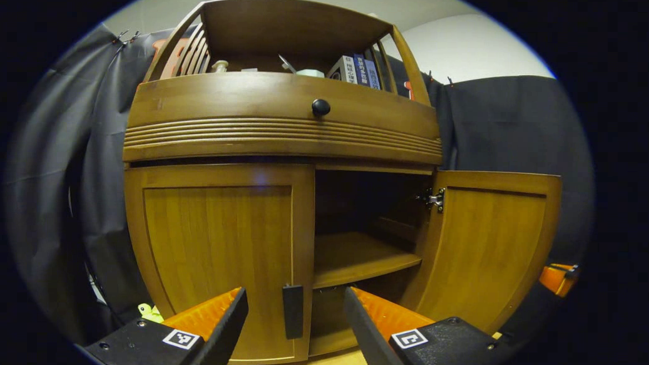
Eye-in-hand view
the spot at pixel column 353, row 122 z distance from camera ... 272 millimeters
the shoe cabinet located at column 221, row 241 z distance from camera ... 223 millimeters
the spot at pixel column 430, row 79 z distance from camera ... 830 millimeters
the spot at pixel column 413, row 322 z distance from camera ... 78 millimeters
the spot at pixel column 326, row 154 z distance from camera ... 259 millimeters
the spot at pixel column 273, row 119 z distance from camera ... 235 millimeters
